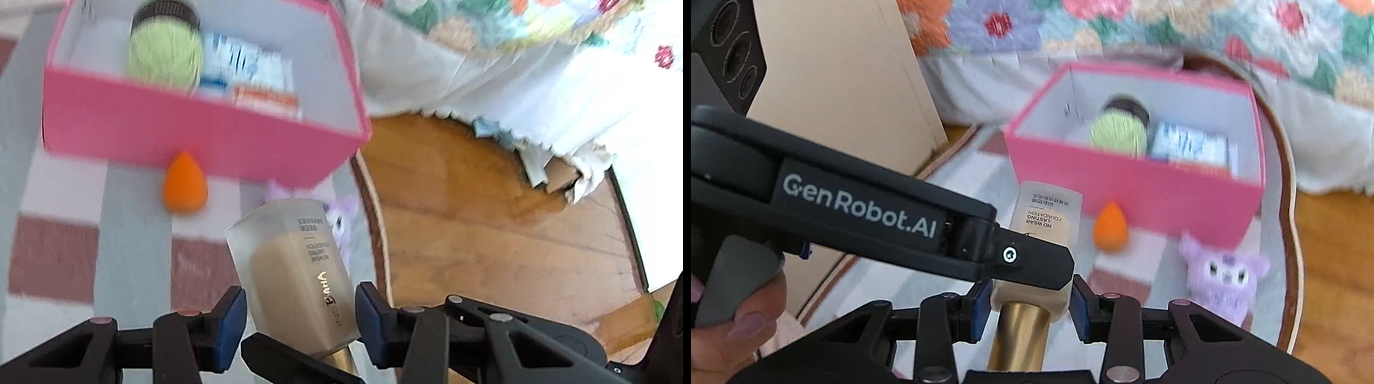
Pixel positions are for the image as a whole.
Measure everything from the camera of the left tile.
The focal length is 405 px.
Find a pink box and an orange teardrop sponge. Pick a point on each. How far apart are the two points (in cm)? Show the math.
Pink box: at (207, 138), depth ~ 32.3 cm
Orange teardrop sponge: at (184, 181), depth ~ 32.3 cm
Difference in the image plane ~ 4.0 cm
Depth difference = 32.3 - 32.3 = 0.0 cm
Total distance = sqrt(difference in the image plane**2 + depth difference**2) = sqrt(4.0**2 + 0.0**2) = 4.0 cm
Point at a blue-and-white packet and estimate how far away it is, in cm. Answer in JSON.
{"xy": [245, 64], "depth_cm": 44.9}
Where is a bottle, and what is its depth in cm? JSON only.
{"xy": [294, 267], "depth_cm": 14.5}
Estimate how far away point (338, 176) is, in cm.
47.4
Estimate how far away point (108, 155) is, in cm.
32.2
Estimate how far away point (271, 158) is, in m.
0.362
